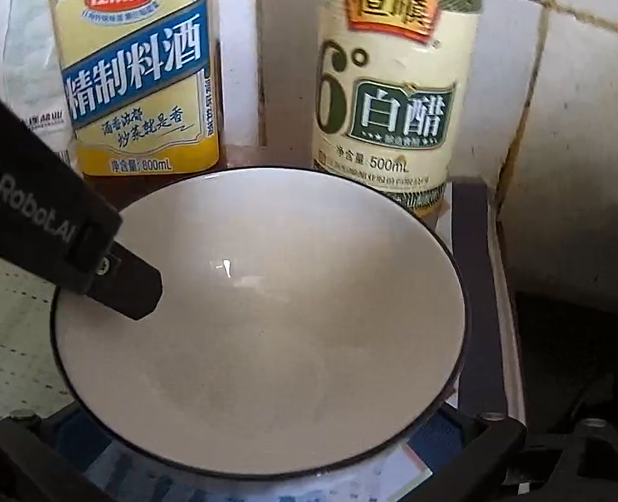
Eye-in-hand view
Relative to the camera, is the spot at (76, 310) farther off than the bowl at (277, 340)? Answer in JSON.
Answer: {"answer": false}
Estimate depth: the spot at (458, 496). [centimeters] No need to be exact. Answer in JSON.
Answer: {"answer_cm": 6}
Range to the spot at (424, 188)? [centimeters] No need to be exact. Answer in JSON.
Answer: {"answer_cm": 19}
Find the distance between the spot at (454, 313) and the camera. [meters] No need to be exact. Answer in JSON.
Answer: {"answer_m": 0.12}
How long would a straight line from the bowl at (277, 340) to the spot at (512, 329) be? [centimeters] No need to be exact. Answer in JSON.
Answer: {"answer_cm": 12}
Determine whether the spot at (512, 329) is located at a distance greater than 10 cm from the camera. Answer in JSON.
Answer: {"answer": true}
